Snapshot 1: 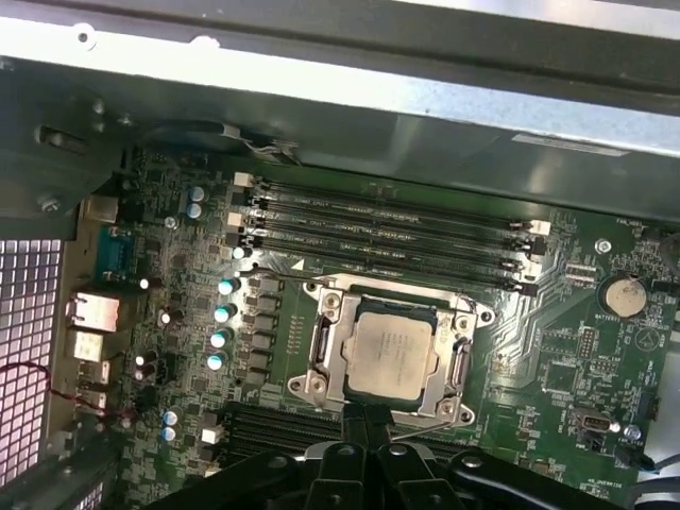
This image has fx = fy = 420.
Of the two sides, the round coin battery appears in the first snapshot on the right.
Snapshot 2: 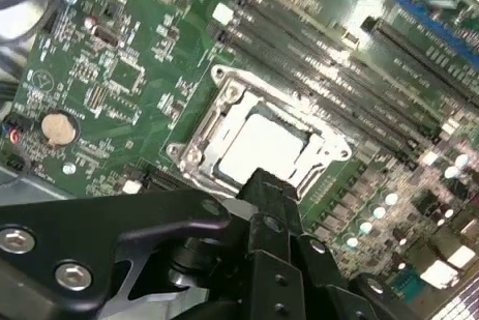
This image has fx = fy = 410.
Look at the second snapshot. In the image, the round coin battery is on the left.
